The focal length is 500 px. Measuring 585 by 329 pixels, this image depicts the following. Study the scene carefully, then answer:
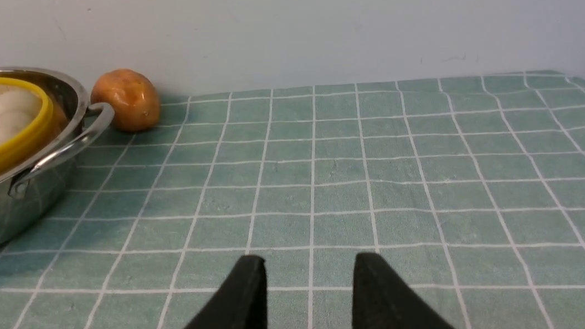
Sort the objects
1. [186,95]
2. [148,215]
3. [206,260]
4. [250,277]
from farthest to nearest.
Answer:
[186,95] > [148,215] > [206,260] > [250,277]

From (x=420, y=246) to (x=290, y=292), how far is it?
0.088 m

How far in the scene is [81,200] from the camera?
0.397 meters

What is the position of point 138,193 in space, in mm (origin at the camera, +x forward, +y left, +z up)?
(398, 123, -23)

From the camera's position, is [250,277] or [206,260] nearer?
[250,277]

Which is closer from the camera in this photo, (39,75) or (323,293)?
(323,293)

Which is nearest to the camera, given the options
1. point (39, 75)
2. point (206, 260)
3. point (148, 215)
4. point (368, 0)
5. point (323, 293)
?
point (323, 293)

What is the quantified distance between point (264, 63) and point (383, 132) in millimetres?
151

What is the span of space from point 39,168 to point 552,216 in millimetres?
335

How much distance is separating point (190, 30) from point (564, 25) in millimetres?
355

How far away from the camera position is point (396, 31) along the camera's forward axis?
0.485 metres

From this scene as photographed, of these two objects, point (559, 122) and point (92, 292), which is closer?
point (92, 292)

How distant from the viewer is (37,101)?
0.394 m

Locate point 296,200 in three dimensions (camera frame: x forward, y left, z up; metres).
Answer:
(0.372, -0.003, -0.027)

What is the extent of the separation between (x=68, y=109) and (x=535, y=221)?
13.86 inches

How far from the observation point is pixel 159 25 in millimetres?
492

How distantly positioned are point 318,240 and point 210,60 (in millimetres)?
258

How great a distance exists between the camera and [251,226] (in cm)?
35.2

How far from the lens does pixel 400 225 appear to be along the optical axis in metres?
0.339

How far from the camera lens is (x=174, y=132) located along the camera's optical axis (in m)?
0.475

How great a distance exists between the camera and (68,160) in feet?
1.212

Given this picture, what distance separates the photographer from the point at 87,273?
1.079 ft

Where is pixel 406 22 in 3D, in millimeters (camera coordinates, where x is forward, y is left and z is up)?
(480, -108, 135)
